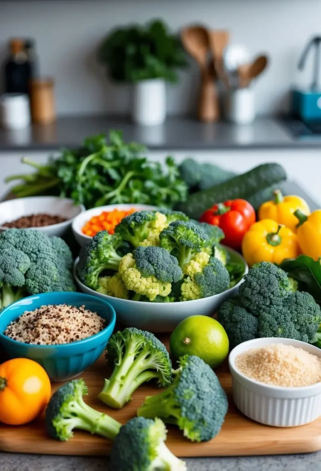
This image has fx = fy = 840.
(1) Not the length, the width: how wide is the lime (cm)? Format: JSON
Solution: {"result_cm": 4.5}
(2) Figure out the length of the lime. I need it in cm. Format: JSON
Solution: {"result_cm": 6.3}
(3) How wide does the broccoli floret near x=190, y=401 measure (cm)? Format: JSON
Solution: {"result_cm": 8.5}
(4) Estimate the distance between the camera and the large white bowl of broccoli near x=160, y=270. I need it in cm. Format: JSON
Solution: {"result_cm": 94.5}
